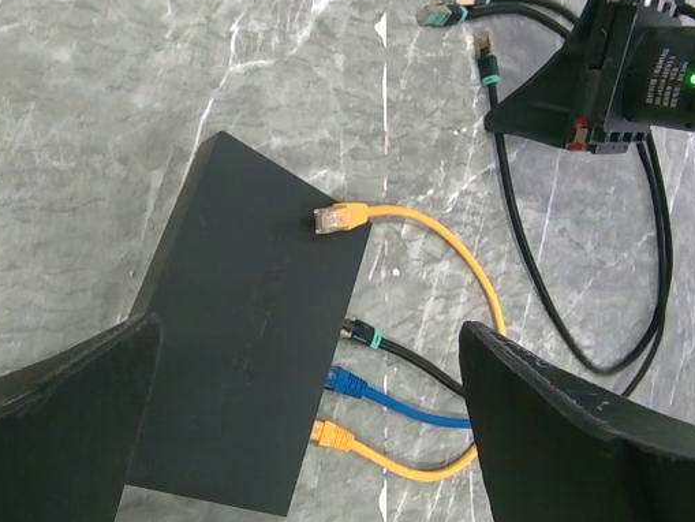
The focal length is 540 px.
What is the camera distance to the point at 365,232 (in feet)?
0.97

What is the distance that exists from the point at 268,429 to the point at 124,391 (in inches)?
5.39

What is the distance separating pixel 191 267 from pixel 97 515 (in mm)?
135

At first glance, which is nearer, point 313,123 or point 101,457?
point 101,457

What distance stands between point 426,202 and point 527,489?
11.07 inches

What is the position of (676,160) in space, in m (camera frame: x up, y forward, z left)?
(0.119, 0.642, -0.390)

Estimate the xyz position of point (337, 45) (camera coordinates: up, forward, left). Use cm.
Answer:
(13.2, 32.9, 0.6)

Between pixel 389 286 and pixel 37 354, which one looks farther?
pixel 389 286

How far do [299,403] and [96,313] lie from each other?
0.340 feet

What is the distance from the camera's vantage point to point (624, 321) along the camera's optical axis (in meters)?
0.53

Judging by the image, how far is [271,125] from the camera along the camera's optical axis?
0.29m

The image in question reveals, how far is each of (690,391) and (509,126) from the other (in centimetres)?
42.1

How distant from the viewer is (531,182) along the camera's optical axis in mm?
447

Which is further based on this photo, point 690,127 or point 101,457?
point 690,127

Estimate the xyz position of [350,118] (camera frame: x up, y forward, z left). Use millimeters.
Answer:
(88, 331, -2)

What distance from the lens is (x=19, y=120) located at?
0.715ft

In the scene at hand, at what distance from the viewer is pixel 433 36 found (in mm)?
386

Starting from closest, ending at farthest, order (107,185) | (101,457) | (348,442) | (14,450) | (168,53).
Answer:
(14,450), (101,457), (107,185), (168,53), (348,442)

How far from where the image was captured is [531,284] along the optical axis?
0.43m

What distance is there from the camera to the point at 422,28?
379 mm

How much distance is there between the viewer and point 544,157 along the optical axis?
1.514ft

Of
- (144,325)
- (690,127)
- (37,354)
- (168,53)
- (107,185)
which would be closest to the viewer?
(144,325)

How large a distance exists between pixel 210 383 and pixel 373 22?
0.25 metres
